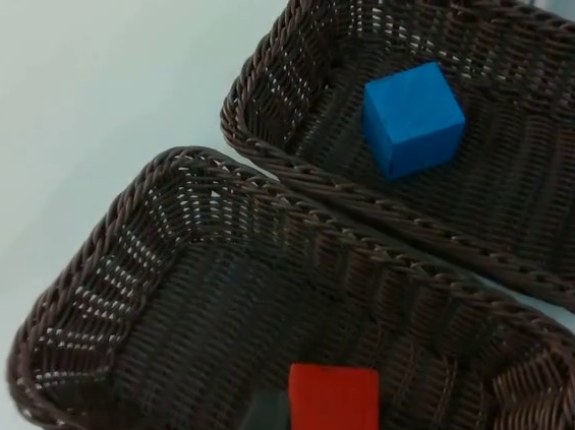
**Question:** Ignore everything else; how wide is the blue cube at (414, 119)? Report lengths in mm. Roughly is fine. Write numbers in words.
**Answer:** sixty-eight millimetres

**Question:** Depth reading at the red cube at (335, 398)? Report lengths in mm. Roughly is fine. Write numbers in words.
**Answer:** three hundred thirty-three millimetres

**Question:** What is the depth value of the blue cube at (414, 119)? Report lengths in mm. Roughly is fine. Write numbers in words.
**Answer:** three hundred ninety-two millimetres

